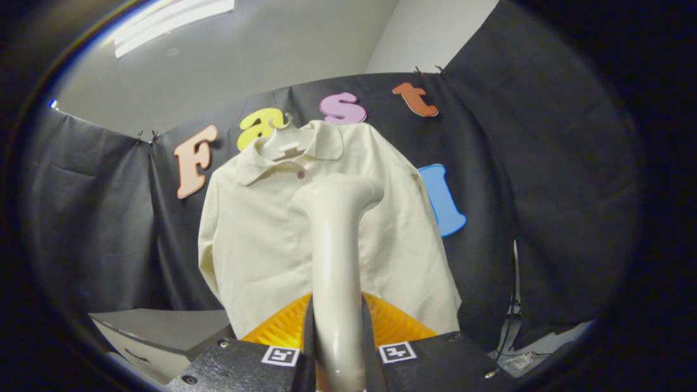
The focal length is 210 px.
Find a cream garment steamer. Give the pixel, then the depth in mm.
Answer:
[335, 256], 130 mm

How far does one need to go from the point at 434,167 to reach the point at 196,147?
1.070m

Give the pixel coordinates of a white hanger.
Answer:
[284,144]

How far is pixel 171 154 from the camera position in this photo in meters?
0.741

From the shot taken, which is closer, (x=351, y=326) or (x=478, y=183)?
(x=351, y=326)

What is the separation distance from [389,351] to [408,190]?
35.4 centimetres

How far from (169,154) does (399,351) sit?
3.916ft

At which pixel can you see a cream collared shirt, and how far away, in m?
[258, 237], 0.339 m

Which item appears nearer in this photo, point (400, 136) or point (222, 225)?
point (222, 225)

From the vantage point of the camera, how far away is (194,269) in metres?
0.626

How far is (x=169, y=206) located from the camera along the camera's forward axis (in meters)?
0.675

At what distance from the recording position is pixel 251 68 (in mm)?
1655

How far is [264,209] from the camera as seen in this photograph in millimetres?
361

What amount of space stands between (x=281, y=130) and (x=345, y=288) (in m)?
0.452

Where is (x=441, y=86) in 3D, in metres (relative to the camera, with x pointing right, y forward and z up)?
(0.560, 0.986, 0.758)

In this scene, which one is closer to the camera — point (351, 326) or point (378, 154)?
point (351, 326)

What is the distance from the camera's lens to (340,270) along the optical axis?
0.408ft

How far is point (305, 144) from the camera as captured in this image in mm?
430

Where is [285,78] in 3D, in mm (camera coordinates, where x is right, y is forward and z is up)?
(-708, 1986, 1590)

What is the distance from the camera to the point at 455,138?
2.797ft
